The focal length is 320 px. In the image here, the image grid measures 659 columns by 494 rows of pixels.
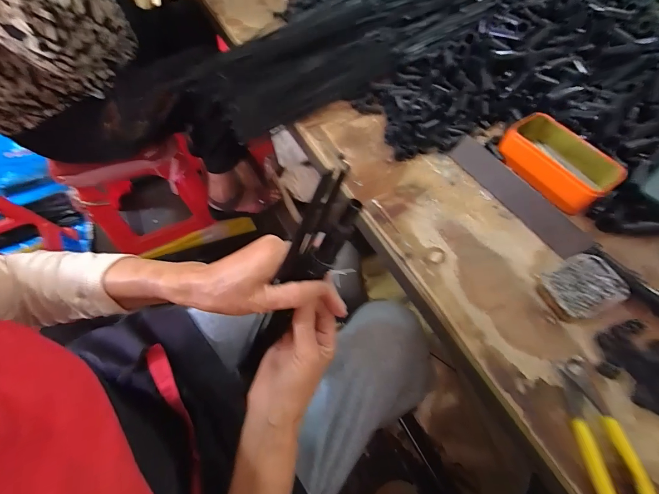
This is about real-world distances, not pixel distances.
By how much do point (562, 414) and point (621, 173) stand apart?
0.321m

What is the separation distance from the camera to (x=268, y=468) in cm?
28.0

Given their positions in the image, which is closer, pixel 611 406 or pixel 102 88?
pixel 611 406

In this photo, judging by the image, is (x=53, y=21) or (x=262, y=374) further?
(x=53, y=21)

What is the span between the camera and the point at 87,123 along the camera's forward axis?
69.5cm

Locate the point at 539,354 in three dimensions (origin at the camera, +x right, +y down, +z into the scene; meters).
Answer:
(0.232, 0.118, 0.352)

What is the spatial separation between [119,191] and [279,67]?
1.058m

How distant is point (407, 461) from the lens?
0.923 meters

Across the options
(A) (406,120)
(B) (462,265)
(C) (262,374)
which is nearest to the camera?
(C) (262,374)

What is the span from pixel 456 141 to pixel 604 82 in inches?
11.19

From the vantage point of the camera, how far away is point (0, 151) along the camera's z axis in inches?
50.83

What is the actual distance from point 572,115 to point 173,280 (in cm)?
56.6

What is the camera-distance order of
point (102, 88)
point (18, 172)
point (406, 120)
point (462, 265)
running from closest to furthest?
point (462, 265) < point (406, 120) < point (102, 88) < point (18, 172)

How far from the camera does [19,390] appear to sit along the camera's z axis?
0.656 feet

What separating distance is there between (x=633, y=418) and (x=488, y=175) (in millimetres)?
318

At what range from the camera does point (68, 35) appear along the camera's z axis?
452 mm

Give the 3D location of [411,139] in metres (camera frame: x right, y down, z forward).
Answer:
(0.122, -0.160, 0.475)

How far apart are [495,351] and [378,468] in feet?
2.558

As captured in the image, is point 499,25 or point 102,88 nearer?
point 499,25

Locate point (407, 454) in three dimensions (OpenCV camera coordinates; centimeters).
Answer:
(23.0, 61.5, 94.1)

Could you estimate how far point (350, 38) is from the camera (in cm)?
55.1

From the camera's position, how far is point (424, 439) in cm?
77.4

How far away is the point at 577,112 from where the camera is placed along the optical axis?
0.458 meters
